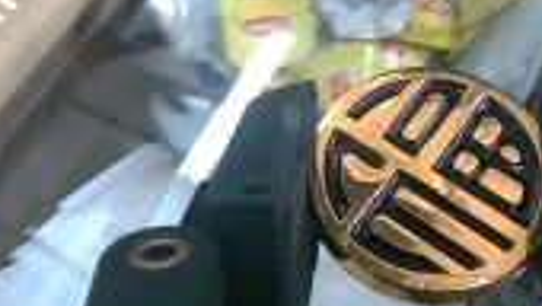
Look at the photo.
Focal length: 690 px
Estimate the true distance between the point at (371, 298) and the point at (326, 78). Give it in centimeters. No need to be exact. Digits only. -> 7
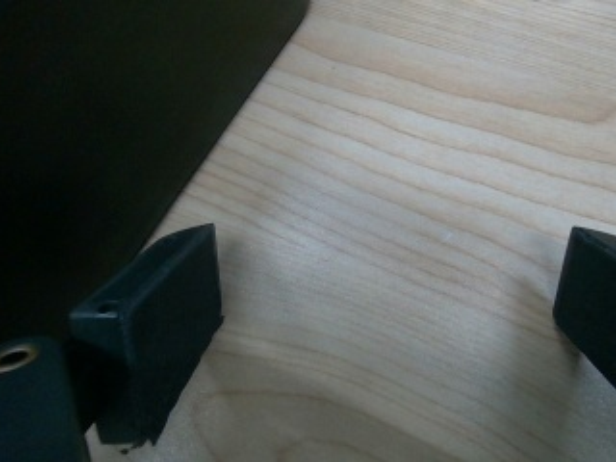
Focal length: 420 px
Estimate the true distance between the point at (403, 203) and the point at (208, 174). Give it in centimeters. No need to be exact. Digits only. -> 6
